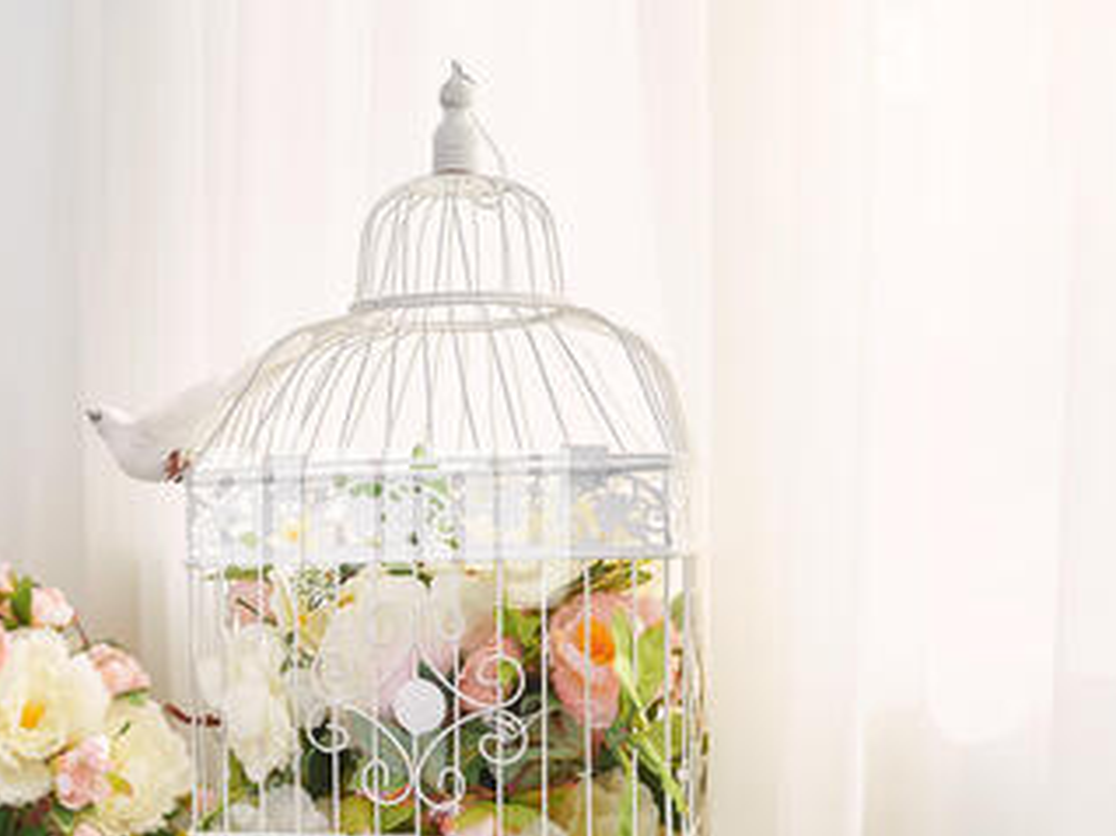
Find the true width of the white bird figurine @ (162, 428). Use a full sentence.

The white bird figurine @ (162, 428) has a width of 3.7 centimeters.

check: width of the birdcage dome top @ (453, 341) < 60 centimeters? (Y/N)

Y

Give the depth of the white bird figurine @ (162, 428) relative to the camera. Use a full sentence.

In this image, the depth of the white bird figurine @ (162, 428) is roughly 118.1 centimeters.

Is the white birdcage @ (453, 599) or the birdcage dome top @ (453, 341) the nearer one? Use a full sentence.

From the camera's viewpoint, the closer of the white birdcage @ (453, 599) and the birdcage dome top @ (453, 341) is the white birdcage.

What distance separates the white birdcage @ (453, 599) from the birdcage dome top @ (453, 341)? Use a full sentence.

The segment joining the white birdcage @ (453, 599) and the birdcage dome top @ (453, 341) has a length of 21.9 centimeters.

